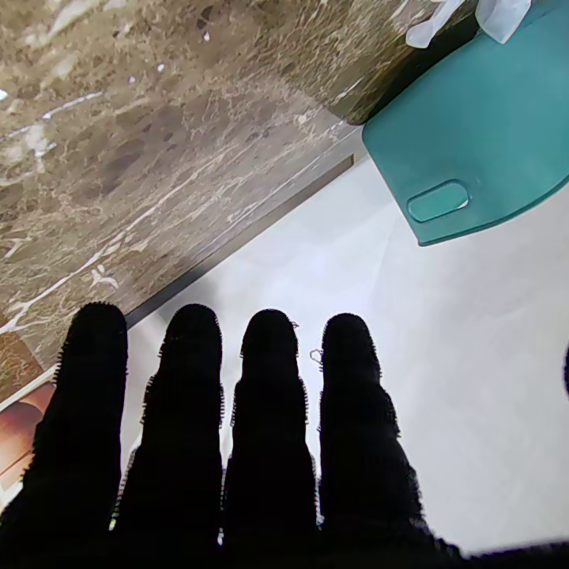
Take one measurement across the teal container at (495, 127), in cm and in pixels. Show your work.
Physical size ≈ 15.5 cm
Edge pixels: (452, 53), (548, 196)
Size in pixels = √((548 - 452)² + (196 - 53)²) = 172 px
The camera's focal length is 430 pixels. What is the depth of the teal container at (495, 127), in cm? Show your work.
Distance = focal length × physical size / size in pixels = 430 × 15.5 / 172 = 38.8 cm
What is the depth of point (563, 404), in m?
0.59
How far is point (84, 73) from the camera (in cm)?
15.1
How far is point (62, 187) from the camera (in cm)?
19.9
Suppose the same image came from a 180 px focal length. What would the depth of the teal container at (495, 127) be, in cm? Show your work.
Distance = focal length × physical size / size in pixels = 180 × 15.5 / 172 = 16.2 cm
